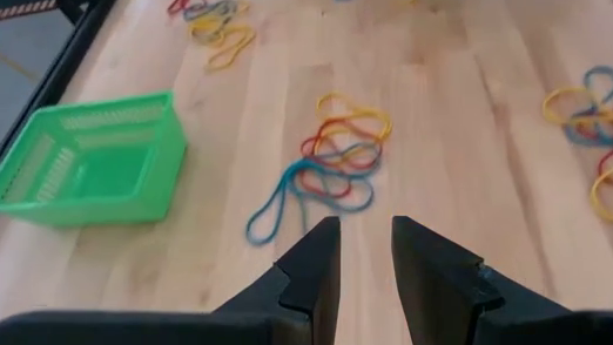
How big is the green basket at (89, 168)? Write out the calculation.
True span ≈ 15.4 cm
Edges: (0, 165), (182, 155)
Span in the image = √((182 - 0)² + (165 - 155)²) = 182 px
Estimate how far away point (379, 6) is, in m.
0.44
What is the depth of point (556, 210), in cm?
26.8
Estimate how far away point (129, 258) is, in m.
0.32
